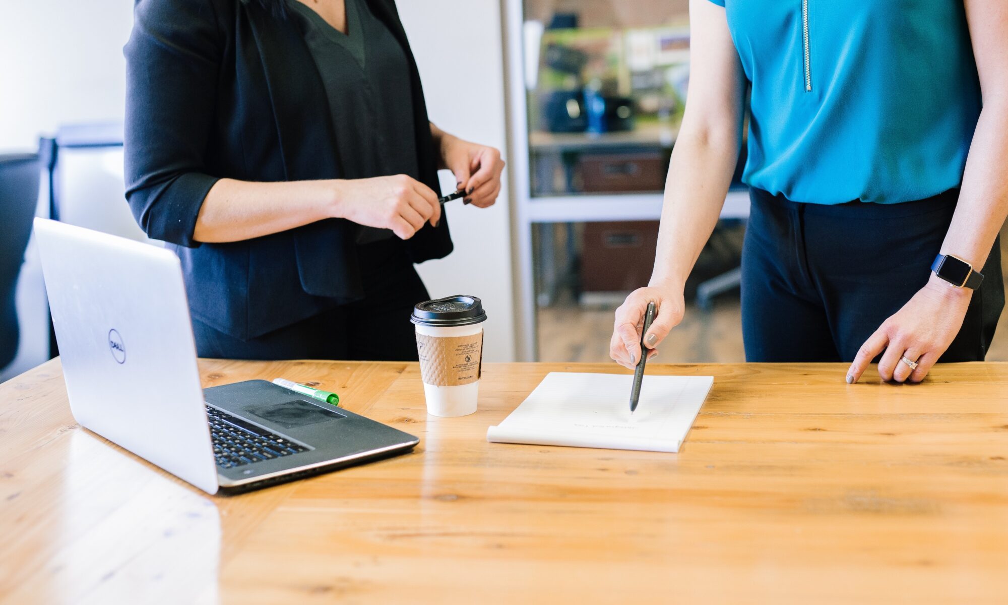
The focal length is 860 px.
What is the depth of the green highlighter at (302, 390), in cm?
115.1
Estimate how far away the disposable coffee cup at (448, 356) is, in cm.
107.4
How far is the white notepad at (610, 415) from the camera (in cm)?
105.7
